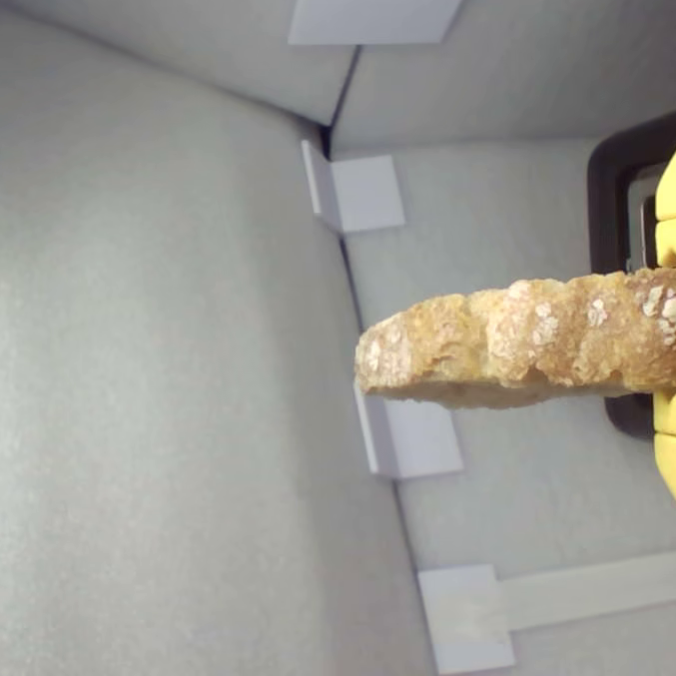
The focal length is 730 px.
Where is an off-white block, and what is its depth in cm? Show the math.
Pixel: (370, 3)
Endpoints: (297, 3), (459, 3)
Size in the image = 459 - 297 = 162 px
Physical size ≈ 13.5 cm
Depth = focal length × physical size / size in the image = 730 × 13.5 / 162 = 60.8 cm
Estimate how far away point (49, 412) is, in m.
0.49
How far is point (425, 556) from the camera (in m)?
0.64
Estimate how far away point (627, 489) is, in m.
0.69
